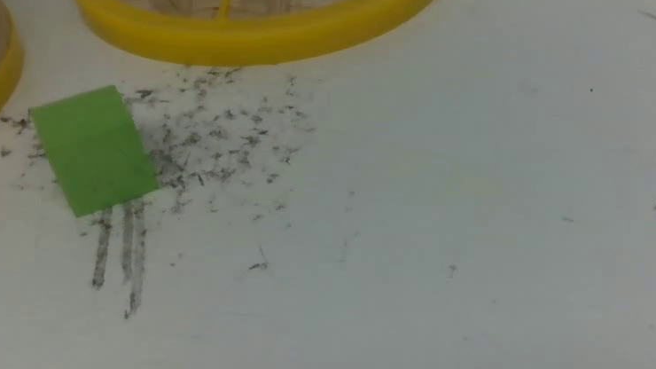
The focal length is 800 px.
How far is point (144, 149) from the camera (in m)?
0.311
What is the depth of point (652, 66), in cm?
37.0
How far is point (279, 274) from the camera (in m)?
0.286
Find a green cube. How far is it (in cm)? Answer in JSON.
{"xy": [84, 123], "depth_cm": 30.1}
